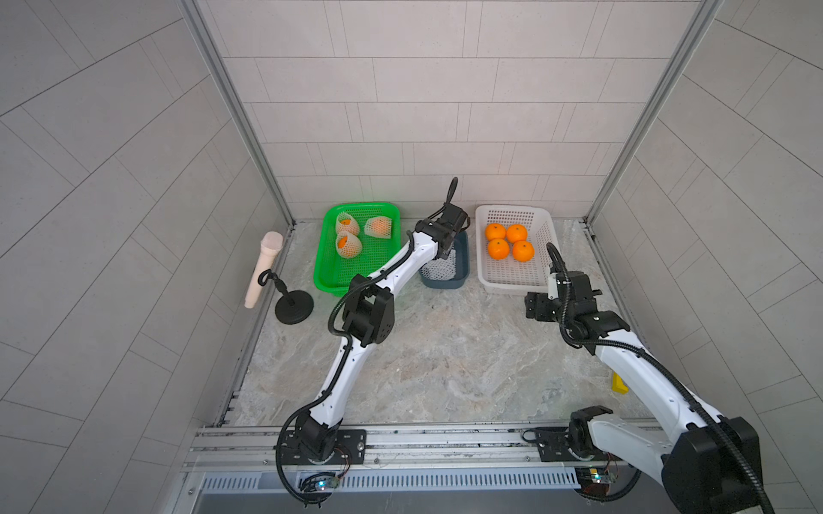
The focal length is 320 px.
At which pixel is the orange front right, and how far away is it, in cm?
(491, 231), 113.2 cm
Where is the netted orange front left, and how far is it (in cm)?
(498, 249), 107.8 cm
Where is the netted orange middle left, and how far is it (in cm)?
(348, 245), 104.5 cm
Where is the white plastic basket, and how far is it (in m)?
(509, 276), 1.057 m
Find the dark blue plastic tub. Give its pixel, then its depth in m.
(461, 276), 1.041 m
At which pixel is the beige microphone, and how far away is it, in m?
(271, 243), 0.763 m
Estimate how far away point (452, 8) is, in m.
0.75
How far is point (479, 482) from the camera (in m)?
0.70
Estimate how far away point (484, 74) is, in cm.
85.9
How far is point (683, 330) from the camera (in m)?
0.81
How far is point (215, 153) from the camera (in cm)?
85.4
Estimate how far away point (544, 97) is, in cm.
91.5
